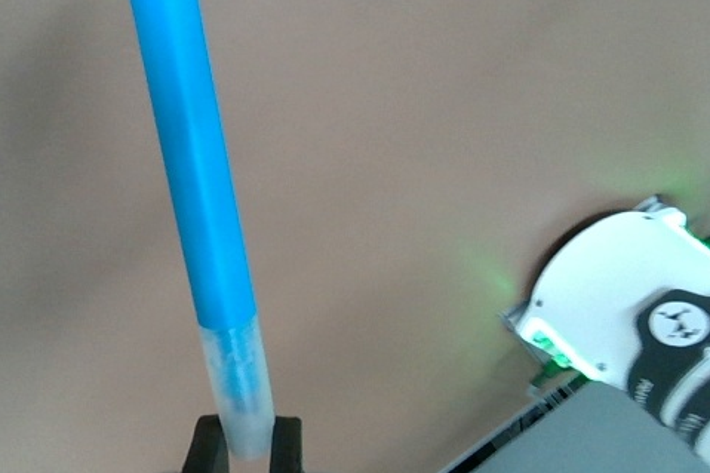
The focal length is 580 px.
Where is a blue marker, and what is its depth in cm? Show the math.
Location: (188, 163)
Edges: (169, 188), (231, 175)
Size in pixels = √((231 - 169)² + (188 - 175)²) = 63 px
Actual size ≈ 1.5 cm
Distance = focal length × actual size / size in pixels = 580 × 1.5 / 63 = 13.8 cm
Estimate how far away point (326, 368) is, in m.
0.518
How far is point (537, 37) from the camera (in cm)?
38.6
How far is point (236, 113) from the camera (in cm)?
34.5
